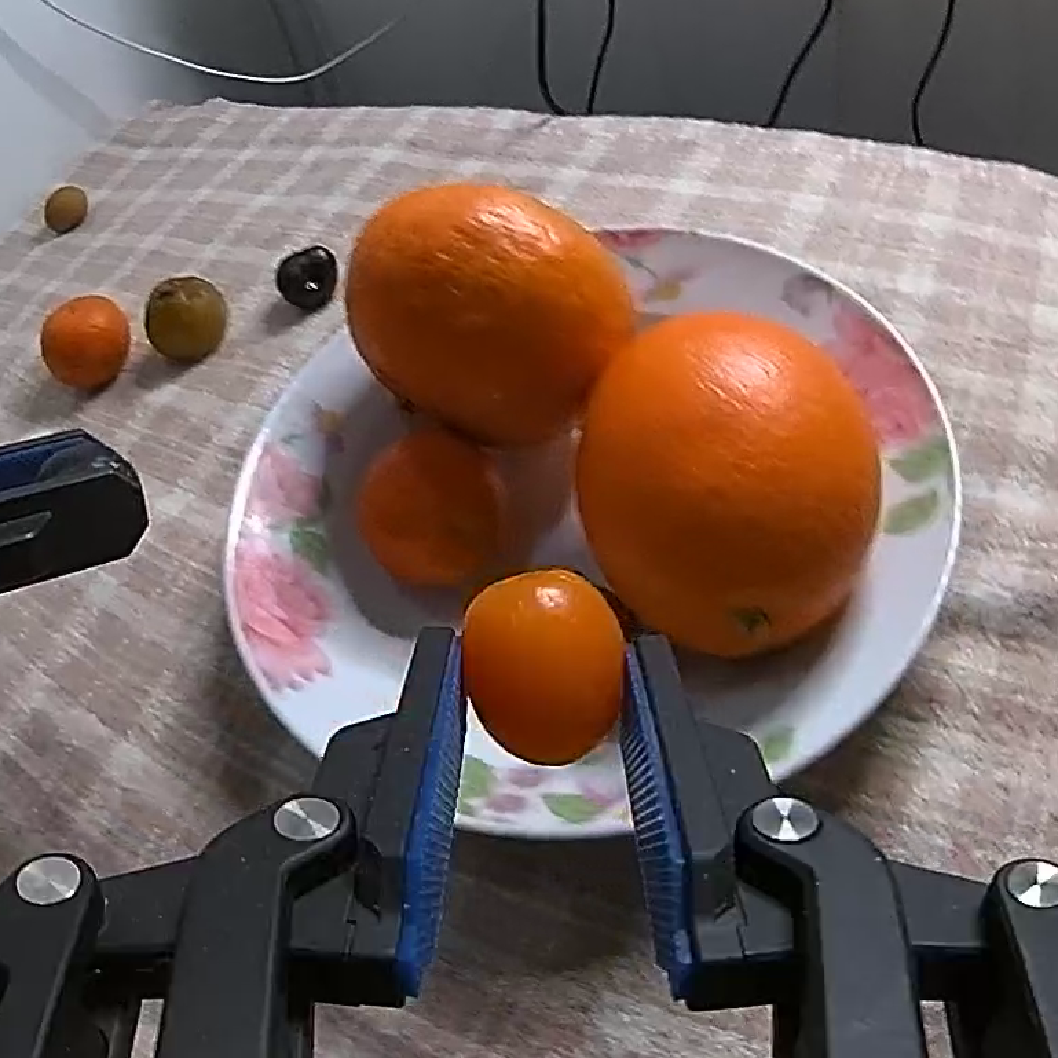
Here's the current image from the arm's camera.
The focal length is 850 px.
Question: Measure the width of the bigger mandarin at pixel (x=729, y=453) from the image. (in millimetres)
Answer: 61 mm

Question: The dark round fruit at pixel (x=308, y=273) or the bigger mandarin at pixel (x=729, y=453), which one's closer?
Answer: the bigger mandarin

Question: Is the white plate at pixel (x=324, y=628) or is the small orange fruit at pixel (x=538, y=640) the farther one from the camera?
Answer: the white plate

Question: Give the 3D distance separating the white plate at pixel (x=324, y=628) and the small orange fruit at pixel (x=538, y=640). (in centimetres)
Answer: 9.8 cm

